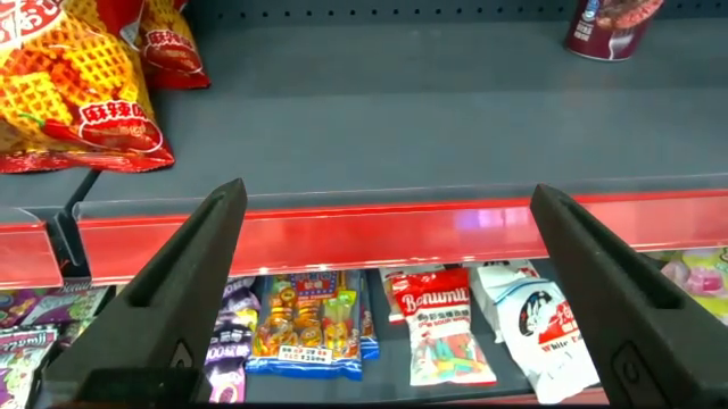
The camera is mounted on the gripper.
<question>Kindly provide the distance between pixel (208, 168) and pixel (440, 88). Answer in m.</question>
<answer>0.195 m.</answer>
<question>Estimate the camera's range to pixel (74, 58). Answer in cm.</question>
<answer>21.3 cm.</answer>
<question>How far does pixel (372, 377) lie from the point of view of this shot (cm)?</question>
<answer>52.1 cm.</answer>
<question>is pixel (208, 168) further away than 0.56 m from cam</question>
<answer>No.</answer>
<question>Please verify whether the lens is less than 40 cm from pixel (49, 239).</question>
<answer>Yes.</answer>
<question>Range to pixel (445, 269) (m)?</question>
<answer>0.601 m.</answer>
